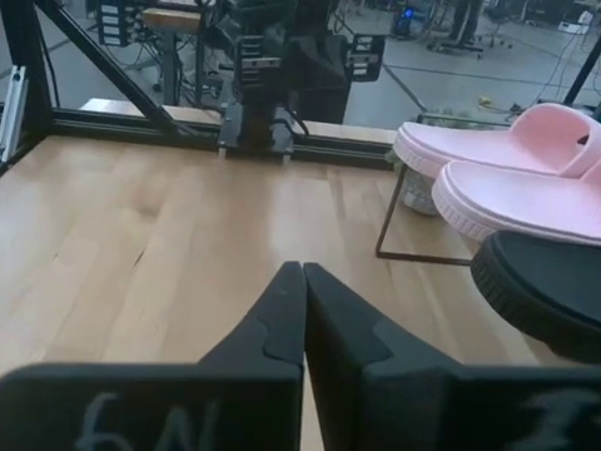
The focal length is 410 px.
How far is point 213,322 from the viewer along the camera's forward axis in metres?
0.38

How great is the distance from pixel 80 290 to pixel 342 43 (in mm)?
388

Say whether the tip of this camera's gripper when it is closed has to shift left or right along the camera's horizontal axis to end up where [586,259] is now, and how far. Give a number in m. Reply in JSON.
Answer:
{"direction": "right", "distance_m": 0.166}

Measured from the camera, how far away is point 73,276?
40.0 centimetres

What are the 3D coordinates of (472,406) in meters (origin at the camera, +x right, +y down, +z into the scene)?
(0.015, 0.016, 0.037)

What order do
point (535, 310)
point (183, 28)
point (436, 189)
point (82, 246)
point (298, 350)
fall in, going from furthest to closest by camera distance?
point (183, 28)
point (82, 246)
point (436, 189)
point (535, 310)
point (298, 350)

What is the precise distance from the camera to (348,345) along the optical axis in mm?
67

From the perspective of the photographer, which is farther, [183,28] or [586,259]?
[183,28]

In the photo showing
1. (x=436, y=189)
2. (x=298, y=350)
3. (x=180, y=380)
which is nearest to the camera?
(x=180, y=380)

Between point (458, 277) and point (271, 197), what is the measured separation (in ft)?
0.87

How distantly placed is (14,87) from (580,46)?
4427 millimetres

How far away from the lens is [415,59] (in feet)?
13.21

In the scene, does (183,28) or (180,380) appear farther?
(183,28)

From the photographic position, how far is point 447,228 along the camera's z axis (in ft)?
1.94

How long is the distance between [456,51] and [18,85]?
4208mm

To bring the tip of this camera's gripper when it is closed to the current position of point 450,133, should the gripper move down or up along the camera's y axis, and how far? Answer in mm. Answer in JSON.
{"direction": "up", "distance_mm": 104}

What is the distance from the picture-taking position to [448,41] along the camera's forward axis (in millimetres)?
4175

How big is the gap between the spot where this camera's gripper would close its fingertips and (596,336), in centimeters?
18.0

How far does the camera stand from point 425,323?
1.420 ft

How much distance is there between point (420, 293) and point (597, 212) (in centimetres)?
20.0

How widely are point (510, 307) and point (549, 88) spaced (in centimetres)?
428.9

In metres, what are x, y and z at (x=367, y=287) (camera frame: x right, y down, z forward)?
(0.073, 0.069, 0.463)

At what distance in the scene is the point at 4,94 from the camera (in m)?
0.68

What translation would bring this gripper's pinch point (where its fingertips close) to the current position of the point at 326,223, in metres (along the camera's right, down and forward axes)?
(0.033, -0.021, 0.444)

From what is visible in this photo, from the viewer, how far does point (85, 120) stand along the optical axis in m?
0.66

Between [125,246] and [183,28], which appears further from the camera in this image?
[183,28]

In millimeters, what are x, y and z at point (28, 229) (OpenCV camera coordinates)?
(-317, 5, 445)
